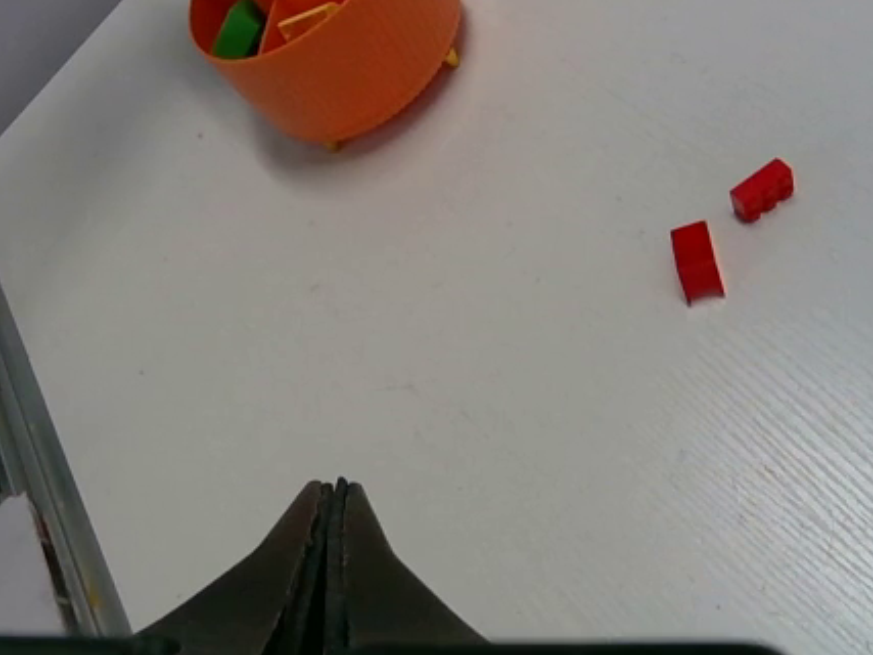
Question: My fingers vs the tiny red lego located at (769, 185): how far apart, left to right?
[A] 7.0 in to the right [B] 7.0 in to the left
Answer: A

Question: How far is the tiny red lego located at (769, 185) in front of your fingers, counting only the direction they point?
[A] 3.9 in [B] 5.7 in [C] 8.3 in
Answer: C

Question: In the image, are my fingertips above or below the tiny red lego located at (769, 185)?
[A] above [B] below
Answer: B

